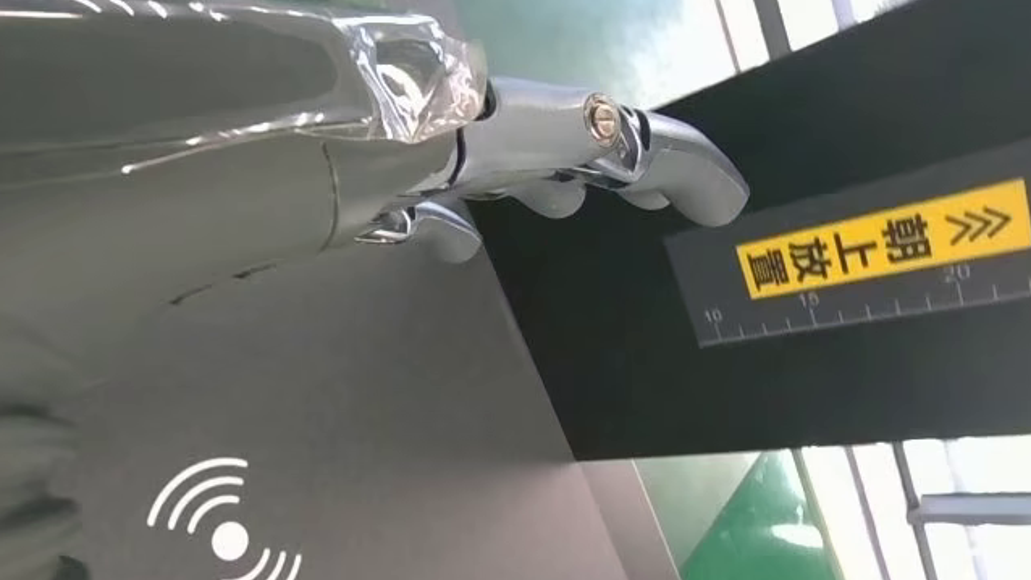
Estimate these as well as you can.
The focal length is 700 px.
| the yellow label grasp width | 1.8 cm |
